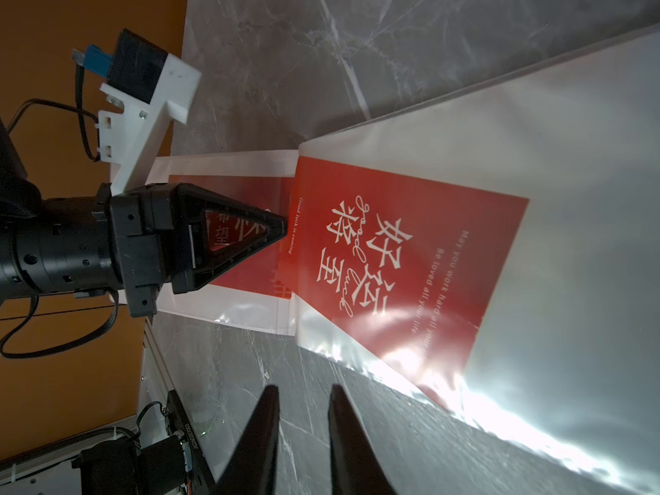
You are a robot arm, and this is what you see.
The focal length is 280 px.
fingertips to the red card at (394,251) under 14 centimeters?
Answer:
Yes.
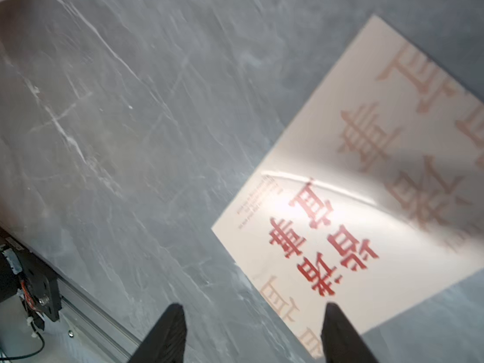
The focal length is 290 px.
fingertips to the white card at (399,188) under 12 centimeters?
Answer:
Yes.
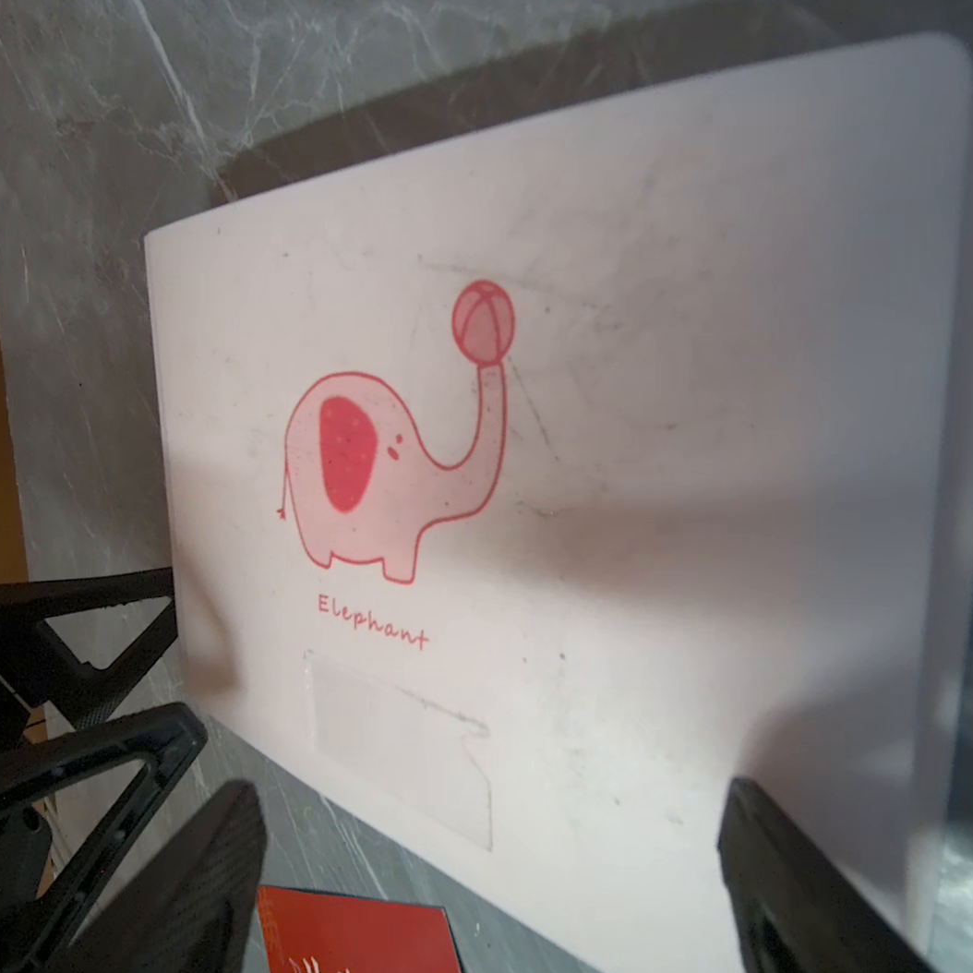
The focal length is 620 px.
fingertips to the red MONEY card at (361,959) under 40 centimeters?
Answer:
Yes.
